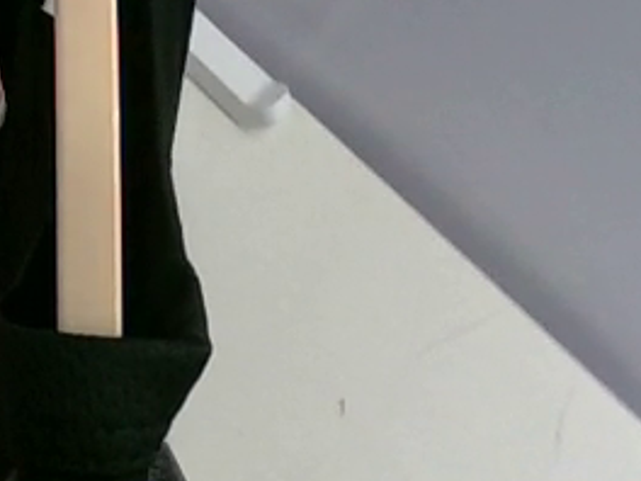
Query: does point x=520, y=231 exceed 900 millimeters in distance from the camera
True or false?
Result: false
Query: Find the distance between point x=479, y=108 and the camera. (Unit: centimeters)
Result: 63.4 centimeters
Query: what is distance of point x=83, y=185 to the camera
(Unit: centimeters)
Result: 10.1 centimeters
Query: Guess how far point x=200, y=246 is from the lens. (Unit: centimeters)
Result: 58.7 centimeters
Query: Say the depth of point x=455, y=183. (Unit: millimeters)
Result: 678 millimeters
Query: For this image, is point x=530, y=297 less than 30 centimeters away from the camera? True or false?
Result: false
